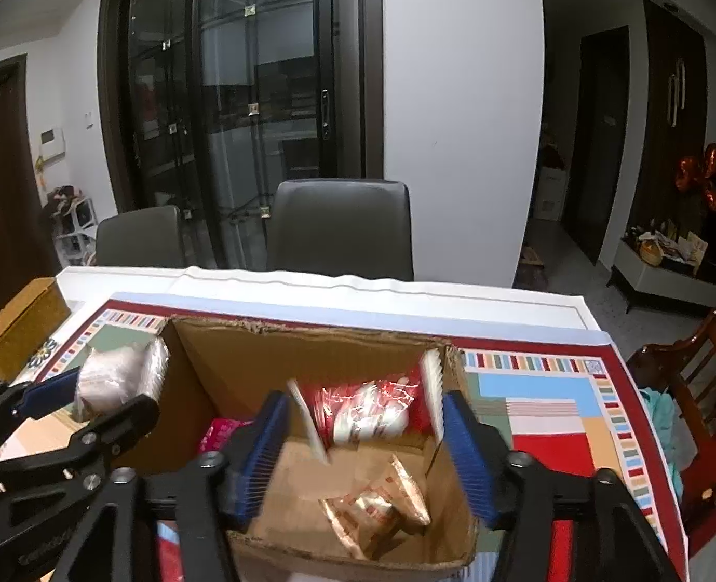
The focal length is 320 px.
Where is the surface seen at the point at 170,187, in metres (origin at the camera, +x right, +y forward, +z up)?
(-1.077, 1.547, 0.607)

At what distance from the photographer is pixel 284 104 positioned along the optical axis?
1190mm

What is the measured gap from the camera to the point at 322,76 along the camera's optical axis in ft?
3.535

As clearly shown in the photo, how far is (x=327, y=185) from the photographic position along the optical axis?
31.51 inches

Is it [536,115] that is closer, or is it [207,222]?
[536,115]

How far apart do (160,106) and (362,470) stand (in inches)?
74.18

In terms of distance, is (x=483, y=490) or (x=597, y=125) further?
(x=597, y=125)

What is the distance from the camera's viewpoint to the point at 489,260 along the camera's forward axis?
1.288m

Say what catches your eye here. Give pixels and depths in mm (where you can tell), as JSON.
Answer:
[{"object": "box", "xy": [350, 557]}, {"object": "pink wrapper", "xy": [220, 433]}, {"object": "white packet", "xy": [119, 368], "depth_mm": 121}]

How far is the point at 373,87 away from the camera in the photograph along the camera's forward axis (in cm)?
100.4

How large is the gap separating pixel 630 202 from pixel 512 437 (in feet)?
7.638

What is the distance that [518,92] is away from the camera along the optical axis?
895mm

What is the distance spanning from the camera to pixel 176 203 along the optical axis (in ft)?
5.237

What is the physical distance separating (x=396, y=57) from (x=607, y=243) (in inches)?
84.05

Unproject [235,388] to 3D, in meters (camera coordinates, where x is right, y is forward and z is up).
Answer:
(-0.113, 0.271, -0.089)

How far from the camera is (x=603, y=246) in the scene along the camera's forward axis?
2015 mm

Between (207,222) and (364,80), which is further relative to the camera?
(207,222)

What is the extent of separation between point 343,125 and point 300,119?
0.649ft
